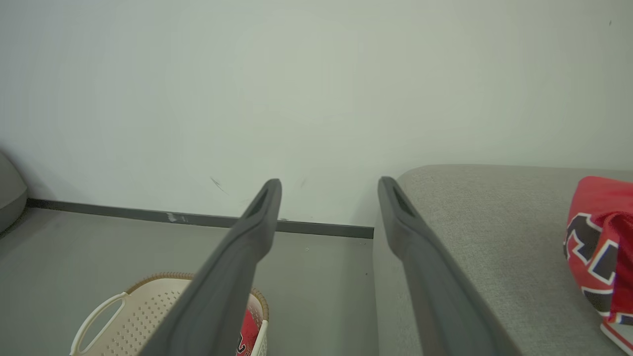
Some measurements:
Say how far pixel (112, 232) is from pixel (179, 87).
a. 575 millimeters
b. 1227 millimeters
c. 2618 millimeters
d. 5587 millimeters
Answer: a.
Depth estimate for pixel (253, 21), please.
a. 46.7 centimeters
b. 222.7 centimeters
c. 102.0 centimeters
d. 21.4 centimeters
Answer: a.
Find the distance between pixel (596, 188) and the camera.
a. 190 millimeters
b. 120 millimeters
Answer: a.
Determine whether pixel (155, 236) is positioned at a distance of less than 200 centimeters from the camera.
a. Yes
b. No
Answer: a.
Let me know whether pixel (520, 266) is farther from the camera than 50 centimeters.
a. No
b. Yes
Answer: a.
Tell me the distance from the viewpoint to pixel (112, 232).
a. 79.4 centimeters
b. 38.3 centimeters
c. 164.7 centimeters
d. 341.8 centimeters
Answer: a.
